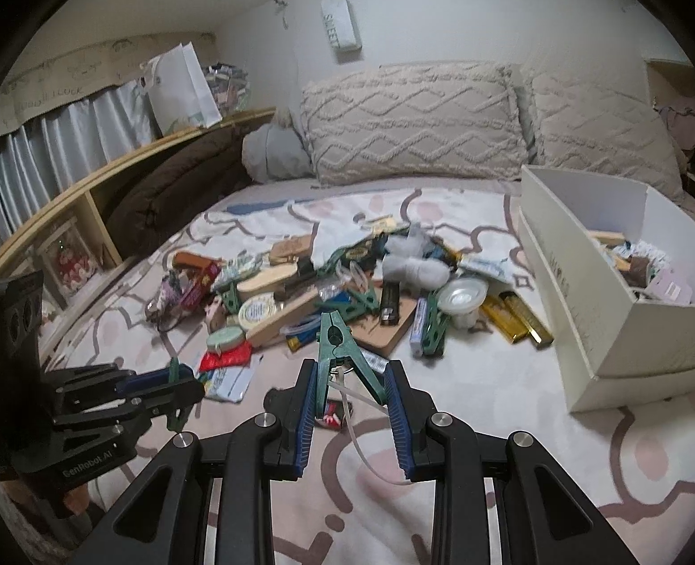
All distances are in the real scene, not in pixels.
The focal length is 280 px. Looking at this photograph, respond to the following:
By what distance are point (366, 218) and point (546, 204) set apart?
1.004 feet

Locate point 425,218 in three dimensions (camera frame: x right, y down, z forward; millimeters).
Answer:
(129, -107, 439)

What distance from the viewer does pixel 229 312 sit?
341 millimetres

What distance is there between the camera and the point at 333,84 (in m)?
0.70

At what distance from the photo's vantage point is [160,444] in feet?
0.63

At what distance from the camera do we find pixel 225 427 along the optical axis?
0.682 ft

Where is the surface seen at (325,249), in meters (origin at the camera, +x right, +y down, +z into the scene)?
(-0.036, -0.054, 0.447)

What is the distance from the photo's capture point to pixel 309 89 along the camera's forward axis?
730 millimetres

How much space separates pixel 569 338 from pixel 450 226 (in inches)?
10.78

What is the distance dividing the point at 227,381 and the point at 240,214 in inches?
19.67

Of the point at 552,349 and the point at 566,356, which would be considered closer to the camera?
the point at 566,356

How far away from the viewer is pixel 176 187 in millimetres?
673

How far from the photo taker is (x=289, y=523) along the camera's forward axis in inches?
5.13

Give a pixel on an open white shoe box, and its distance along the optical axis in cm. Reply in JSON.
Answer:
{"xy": [574, 313], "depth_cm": 17.2}

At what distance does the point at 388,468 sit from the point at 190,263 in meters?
0.43

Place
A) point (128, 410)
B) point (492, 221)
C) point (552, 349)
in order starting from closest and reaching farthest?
point (128, 410) < point (552, 349) < point (492, 221)

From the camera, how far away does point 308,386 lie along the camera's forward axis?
0.10m

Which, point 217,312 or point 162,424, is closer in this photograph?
point 162,424

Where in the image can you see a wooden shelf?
(82, 186)
